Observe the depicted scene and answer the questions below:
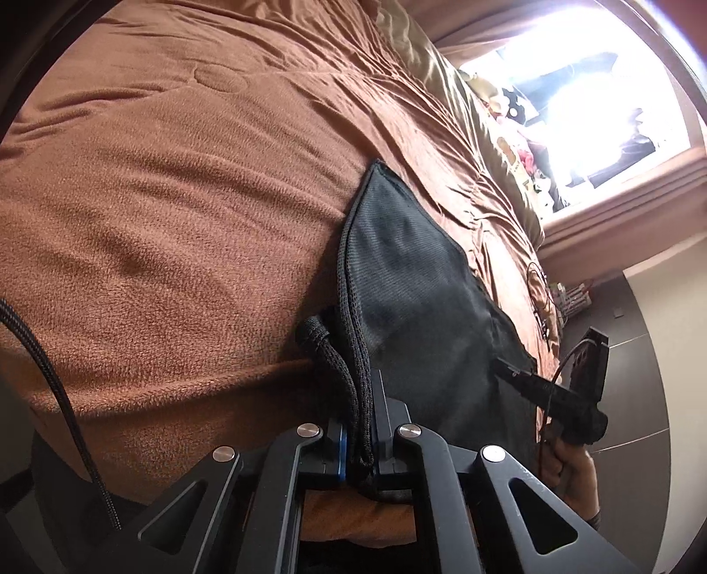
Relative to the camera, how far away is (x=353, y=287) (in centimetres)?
15.9

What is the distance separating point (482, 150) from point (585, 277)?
4.329ft

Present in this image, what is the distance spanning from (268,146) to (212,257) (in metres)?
0.11

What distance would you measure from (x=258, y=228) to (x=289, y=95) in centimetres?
18.7

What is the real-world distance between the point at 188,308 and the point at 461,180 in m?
0.68

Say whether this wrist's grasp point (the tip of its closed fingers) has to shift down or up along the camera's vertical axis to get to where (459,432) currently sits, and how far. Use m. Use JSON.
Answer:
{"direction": "down", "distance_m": 0.071}

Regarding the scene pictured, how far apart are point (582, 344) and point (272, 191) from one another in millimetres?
236

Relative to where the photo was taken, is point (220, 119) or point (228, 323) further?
point (220, 119)

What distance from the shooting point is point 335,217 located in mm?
190

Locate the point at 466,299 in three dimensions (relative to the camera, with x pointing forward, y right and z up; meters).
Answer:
(0.285, 0.126, 0.007)

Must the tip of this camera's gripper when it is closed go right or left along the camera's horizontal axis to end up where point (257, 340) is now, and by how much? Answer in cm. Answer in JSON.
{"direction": "left", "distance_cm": 4.5}

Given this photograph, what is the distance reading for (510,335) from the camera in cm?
38.0

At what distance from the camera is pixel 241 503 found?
0.182 ft

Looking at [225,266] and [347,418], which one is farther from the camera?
[225,266]

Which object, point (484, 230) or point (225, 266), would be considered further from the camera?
point (484, 230)

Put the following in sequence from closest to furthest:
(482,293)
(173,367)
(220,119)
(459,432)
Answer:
(173,367)
(220,119)
(459,432)
(482,293)

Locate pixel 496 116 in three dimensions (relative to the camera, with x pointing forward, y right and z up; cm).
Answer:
(120.4, 89.2, 117.9)

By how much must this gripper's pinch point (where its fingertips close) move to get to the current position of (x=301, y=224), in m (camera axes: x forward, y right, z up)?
(0.038, -0.034, 0.088)

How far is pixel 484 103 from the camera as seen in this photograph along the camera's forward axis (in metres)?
1.09

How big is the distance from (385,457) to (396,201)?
0.773 feet

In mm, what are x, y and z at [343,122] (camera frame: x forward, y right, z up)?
(251, -11, 204)

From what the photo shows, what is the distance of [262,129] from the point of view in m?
0.17

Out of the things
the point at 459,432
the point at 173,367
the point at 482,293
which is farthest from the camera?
the point at 482,293

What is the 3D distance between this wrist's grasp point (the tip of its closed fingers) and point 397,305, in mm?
77

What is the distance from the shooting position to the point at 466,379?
0.23 metres

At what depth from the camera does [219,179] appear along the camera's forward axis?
13.0 centimetres

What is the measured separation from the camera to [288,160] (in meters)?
0.18
